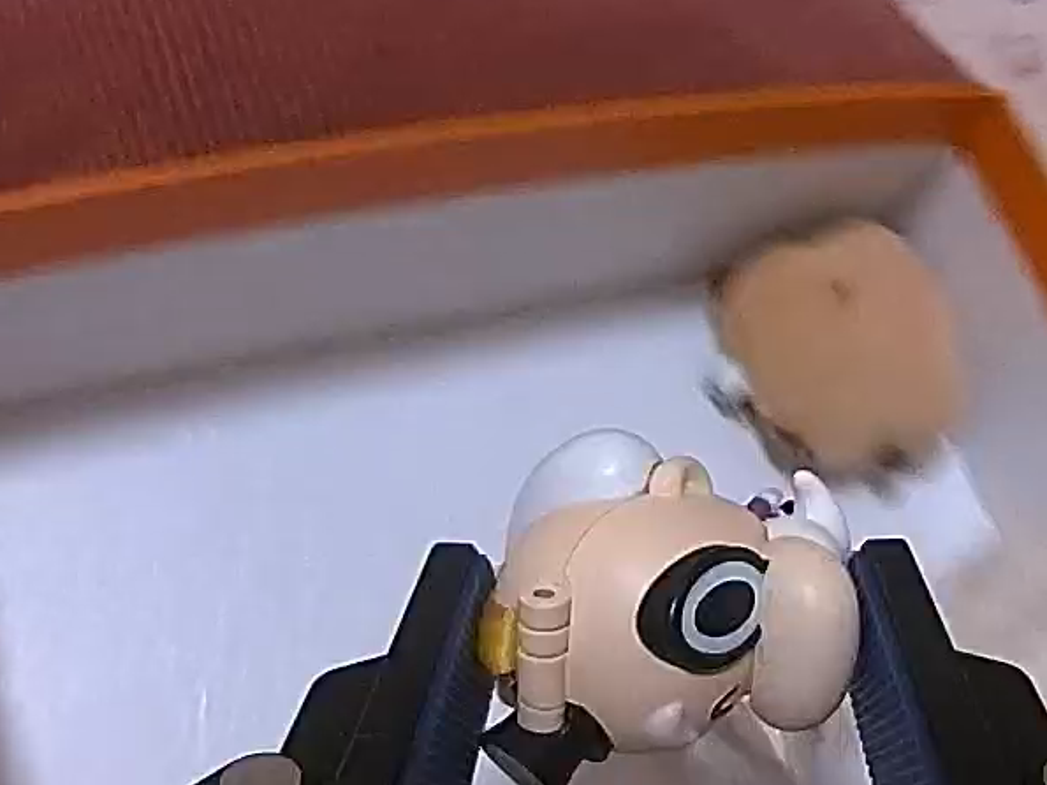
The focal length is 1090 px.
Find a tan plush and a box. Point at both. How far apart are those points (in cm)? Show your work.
Tan plush: pixel (841, 347), depth ≈ 22.3 cm
Box: pixel (108, 460), depth ≈ 18.4 cm
Difference across the image ≈ 14.3 cm
Depth difference = 22.3 - 18.4 = 3.9 cm
Straight-line distance = √(difference across the image² + depth difference²) = √(14.3² + 3.9²) = 14.8 cm
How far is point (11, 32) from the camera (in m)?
0.208
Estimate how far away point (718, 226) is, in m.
0.229
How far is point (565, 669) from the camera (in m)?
0.105
